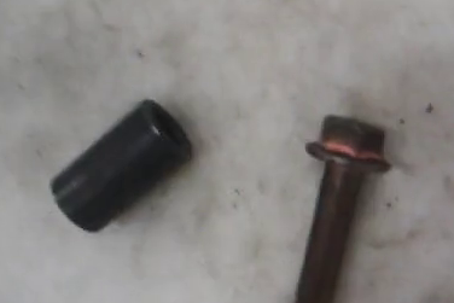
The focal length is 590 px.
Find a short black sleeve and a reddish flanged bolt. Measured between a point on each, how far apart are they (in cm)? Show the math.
Short black sleeve: at (121, 165), depth ≈ 14.6 cm
Reddish flanged bolt: at (327, 257), depth ≈ 14.3 cm
Difference in the image plane ≈ 5.5 cm
Depth difference = 14.6 − 14.3 = 0.3 cm
Total distance = √(difference in the image plane² + depth difference²) = √(5.5² + 0.3²) = 5.5 cm
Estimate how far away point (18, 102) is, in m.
0.164
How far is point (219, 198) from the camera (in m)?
0.157
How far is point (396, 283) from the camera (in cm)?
15.1
